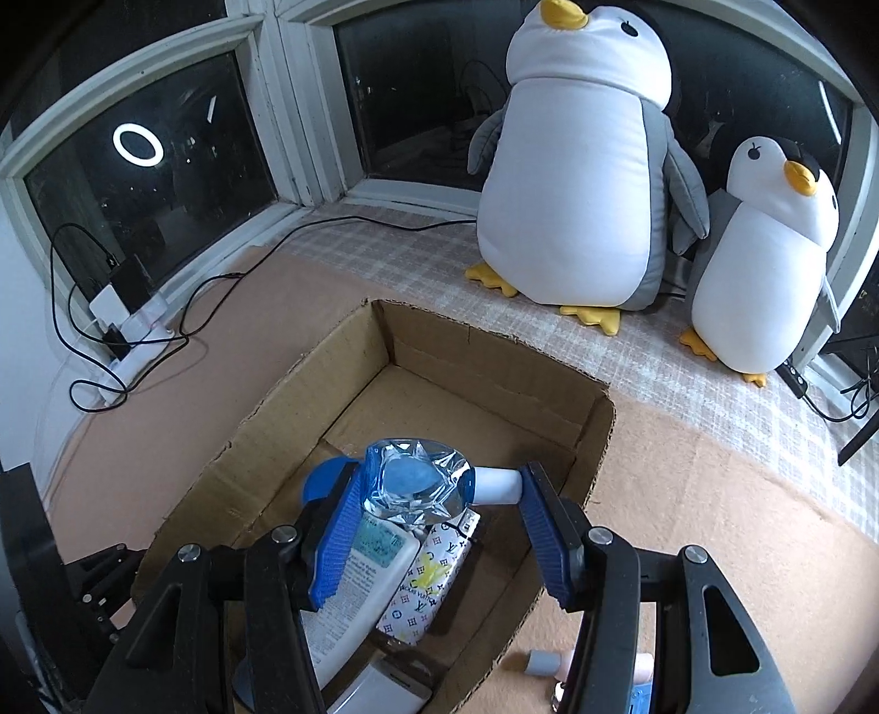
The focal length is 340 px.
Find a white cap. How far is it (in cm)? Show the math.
Location: (498, 486)
Edge pixels: (496, 505), (499, 467)
Size in pixels = sqrt((499 - 496)**2 + (505 - 467)**2) = 38 px
Actual size ~ 1.3 cm
Depth = focal length * actual size / size in pixels = 340 * 1.3 / 38 = 11.6 cm
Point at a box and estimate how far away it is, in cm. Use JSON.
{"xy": [483, 352], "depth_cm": 20.0}
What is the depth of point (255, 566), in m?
0.061
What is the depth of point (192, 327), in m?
0.341
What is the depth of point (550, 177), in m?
0.203
